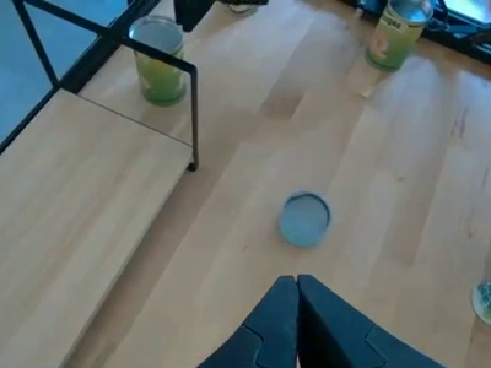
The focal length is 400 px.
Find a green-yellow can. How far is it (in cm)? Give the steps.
Location: (405, 17)
Edge pixels: (379, 22), (416, 40)
Size in the image = √((416 − 379)² + (40 − 22)²) = 41 px
Actual size ≈ 6.4 cm
Distance = focal length × actual size ÷ size in the image = 400 × 6.4 ÷ 41 = 62.4 cm
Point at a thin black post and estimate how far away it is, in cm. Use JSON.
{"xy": [39, 49], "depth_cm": 45.3}
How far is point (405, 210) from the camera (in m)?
0.56
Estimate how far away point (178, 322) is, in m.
0.46
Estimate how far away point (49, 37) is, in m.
1.63
